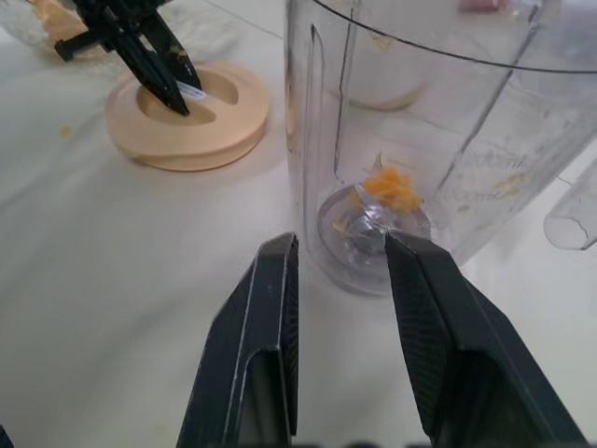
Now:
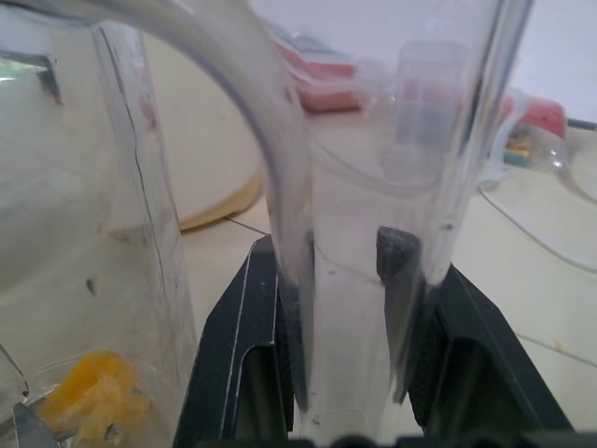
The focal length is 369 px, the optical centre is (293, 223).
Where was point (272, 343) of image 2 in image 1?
on the gripper
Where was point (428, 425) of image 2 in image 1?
on the gripper
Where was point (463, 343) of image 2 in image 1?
on the gripper
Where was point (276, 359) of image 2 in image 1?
on the gripper
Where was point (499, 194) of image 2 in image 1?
out of view
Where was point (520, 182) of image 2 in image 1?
out of view
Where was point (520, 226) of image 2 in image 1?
out of view
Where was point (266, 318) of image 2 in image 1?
on the gripper
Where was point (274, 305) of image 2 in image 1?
on the gripper
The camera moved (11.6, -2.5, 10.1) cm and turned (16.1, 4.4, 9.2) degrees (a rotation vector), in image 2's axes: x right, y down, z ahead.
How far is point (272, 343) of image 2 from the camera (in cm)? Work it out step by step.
Match in image 1: it moves with the camera, so can't triangulate
Depth by eye ≈ 6.1 cm
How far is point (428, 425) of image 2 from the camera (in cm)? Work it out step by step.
Match in image 1: it moves with the camera, so can't triangulate
Depth by eye ≈ 6.7 cm
